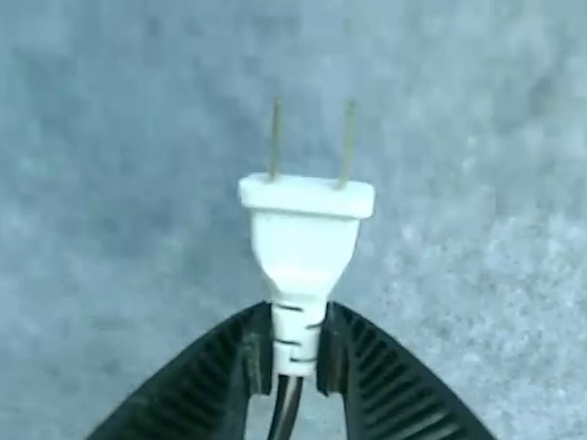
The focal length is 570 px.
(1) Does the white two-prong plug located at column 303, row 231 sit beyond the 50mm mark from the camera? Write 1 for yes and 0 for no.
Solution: 1
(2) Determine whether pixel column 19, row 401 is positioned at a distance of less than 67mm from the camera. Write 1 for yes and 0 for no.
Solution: 0
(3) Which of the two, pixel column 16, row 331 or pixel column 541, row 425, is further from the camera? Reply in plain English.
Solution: Pixel column 541, row 425 is further away.
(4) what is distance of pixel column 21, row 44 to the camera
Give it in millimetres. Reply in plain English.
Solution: 123mm.
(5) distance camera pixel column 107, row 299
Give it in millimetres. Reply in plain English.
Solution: 138mm from the camera.
